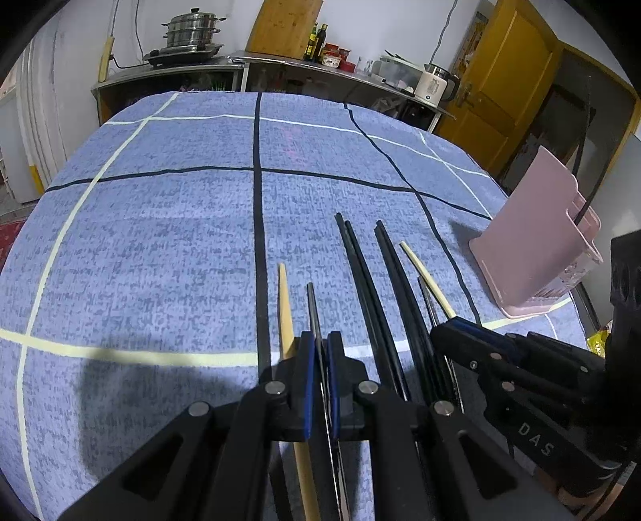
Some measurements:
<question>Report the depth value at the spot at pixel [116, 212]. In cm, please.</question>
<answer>Around 13.6 cm.</answer>
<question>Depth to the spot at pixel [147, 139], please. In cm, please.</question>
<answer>The camera is 20.0 cm from the spot at pixel [147, 139].</answer>
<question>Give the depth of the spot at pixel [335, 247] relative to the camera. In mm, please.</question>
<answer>Around 171 mm.</answer>
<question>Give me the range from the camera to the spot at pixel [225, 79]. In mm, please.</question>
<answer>768 mm or so.</answer>
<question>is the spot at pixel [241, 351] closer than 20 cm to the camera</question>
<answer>Yes.</answer>
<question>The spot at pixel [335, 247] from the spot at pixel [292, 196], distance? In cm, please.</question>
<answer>Straight line: 5.8 cm.</answer>
